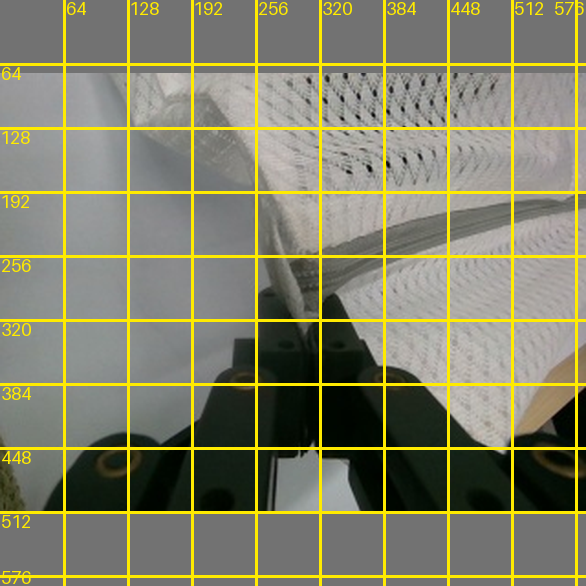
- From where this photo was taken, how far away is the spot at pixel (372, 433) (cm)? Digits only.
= 6.7
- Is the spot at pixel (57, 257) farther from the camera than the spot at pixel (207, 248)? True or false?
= False
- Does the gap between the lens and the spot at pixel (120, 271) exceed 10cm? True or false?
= True
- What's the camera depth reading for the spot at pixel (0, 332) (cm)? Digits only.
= 13.5
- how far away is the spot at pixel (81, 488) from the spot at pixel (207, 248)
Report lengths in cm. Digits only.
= 14.5
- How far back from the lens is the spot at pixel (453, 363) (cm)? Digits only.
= 17.5
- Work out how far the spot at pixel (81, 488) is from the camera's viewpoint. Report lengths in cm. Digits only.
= 4.9
